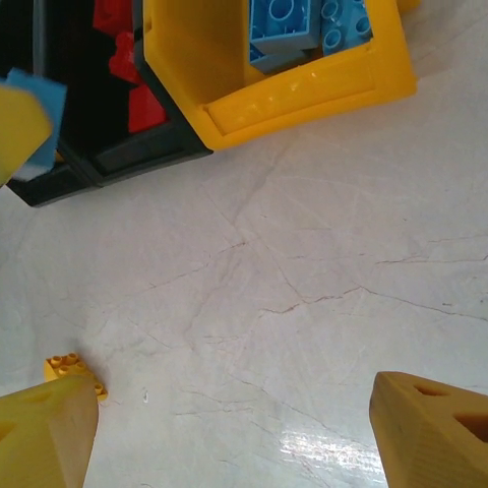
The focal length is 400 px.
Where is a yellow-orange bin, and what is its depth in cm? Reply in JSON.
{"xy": [234, 104], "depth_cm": 21.5}
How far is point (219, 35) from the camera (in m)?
0.241
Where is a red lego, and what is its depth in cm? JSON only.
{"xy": [147, 114], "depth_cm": 27.8}
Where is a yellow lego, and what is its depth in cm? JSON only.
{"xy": [58, 366], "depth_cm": 37.1}
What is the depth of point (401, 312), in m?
0.202
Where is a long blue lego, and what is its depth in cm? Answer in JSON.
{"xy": [286, 25], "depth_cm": 20.3}
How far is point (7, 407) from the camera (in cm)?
7.4
